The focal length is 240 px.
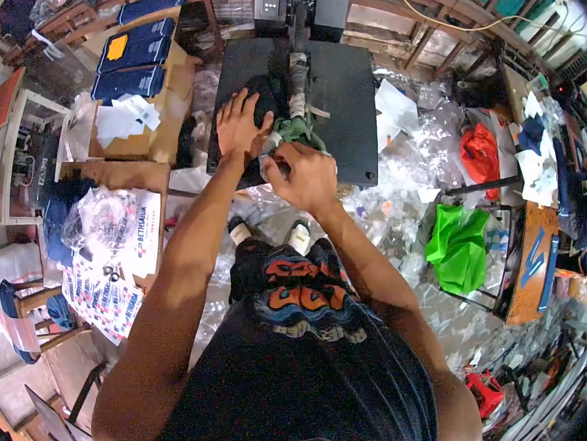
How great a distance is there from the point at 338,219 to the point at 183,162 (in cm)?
112.6

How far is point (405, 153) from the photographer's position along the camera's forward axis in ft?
4.521

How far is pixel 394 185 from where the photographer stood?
144.2 cm

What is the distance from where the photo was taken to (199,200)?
0.378 m

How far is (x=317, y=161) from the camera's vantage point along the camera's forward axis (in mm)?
395

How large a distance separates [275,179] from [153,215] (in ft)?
1.513

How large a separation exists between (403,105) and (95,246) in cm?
185.1

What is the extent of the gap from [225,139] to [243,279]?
305mm

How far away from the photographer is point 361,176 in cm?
54.9

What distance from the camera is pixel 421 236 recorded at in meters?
1.459

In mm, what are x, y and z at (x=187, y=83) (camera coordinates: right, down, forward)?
(-628, -835, 1203)

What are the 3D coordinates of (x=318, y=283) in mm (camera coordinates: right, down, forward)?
(50, 122, 461)

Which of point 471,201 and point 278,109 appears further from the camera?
point 471,201

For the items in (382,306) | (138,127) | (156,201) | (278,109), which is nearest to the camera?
(382,306)

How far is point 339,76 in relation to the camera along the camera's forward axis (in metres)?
0.543

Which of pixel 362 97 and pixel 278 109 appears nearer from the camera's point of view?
pixel 278 109

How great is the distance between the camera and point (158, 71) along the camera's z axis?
0.721 meters

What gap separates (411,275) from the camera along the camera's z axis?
144.8cm

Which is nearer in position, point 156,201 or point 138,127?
point 156,201

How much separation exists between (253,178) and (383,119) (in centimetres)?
120.9

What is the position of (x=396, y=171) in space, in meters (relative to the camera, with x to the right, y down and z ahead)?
(0.654, -0.296, 1.414)

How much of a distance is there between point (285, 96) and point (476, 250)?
1528mm

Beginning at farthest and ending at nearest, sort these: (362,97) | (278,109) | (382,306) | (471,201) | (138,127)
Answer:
(471,201) > (138,127) > (362,97) > (278,109) > (382,306)
